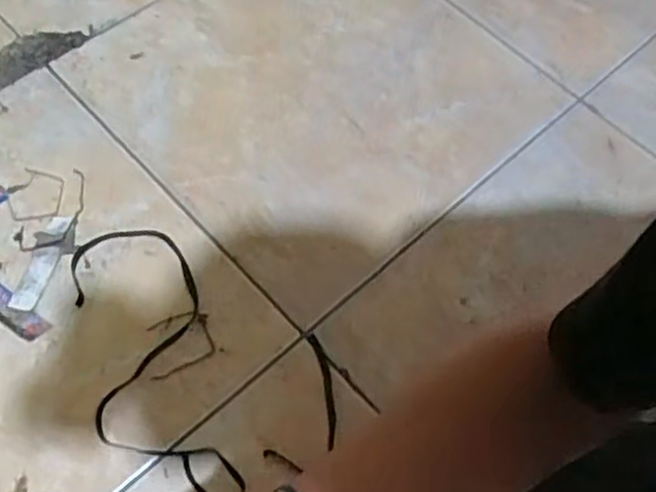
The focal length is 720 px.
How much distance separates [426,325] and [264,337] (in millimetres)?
141

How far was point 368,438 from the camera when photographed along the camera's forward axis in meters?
0.564

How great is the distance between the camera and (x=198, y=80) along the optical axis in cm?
74.6

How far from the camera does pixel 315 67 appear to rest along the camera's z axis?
30.11 inches

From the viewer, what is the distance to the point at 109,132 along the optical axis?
0.706 m

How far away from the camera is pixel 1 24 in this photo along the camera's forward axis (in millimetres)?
758

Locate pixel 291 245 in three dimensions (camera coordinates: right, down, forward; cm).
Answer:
(-3.3, -0.1, 65.8)

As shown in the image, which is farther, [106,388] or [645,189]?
[645,189]

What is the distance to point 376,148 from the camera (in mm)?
726

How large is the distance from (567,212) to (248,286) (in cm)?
31.4

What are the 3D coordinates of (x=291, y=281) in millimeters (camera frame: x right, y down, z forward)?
(-33, 32, 645)

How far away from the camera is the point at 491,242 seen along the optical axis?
0.675m

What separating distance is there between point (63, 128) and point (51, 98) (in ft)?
0.129

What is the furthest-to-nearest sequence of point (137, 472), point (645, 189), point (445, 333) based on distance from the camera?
point (645, 189)
point (445, 333)
point (137, 472)

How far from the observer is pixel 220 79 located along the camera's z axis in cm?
74.9

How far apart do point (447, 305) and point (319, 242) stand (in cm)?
12.9

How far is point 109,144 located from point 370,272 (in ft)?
0.933

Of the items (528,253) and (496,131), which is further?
(496,131)

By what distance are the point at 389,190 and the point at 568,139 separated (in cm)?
20.0

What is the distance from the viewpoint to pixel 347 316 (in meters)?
0.633

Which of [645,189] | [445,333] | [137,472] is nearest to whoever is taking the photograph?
[137,472]

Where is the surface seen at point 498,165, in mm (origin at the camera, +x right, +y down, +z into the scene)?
(172, -81, 728)
